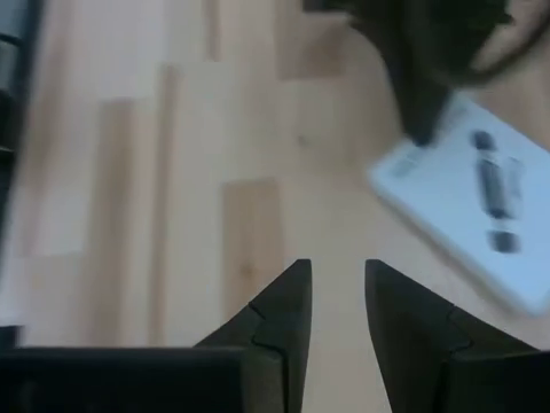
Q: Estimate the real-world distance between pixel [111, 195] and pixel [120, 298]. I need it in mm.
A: It's about 68 mm.
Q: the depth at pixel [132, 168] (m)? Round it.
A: It's about 0.26 m away.
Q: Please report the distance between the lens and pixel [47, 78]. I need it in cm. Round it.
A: 29 cm.
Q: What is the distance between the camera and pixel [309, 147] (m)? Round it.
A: I'd say 0.25 m.
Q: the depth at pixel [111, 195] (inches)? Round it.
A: Its depth is about 10 in.
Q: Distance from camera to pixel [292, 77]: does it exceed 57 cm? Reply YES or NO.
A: NO
